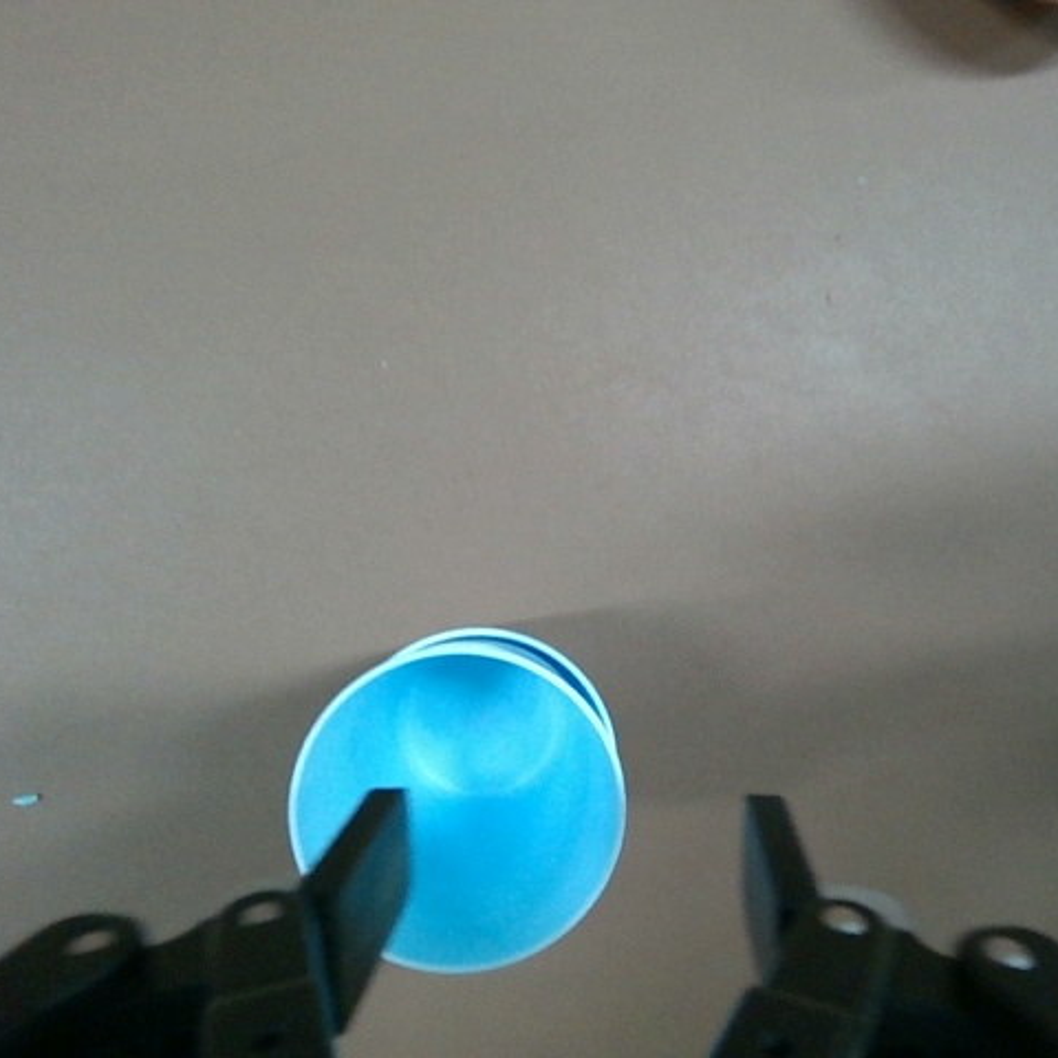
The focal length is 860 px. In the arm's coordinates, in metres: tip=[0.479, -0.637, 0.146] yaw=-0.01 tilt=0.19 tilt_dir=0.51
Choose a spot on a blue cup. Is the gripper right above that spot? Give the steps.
Blue cup: at (481, 721)
Going straight down, the gripper lands at: (535, 721)
Offset right in the picture ≈ -0.018 m
Offset up in the picture ≈ 0.000 m
Picture right, in the arm's axes = (cos(yaw), sin(yaw)) = (cos(-0.01), sin(-0.01)) = (1.000, -0.010)
Picture up, in the arm's axes = (-sin(yaw), cos(yaw)) = (0.010, 1.000)
Move = offset right · picture right + offset up · picture up = -0.018 · (1.000, -0.010) + 0.000 · (0.010, 1.000) = (-0.018, 0.000) m
Goal = tip + move = (0.479, -0.637) + (-0.018, 0.000) = (0.461, -0.637) m
Distance to move = √((-0.018)² + 0.000²) = 0.018 m
Lined up (within 0.02 m)? 0.018 < 0.02, so yes
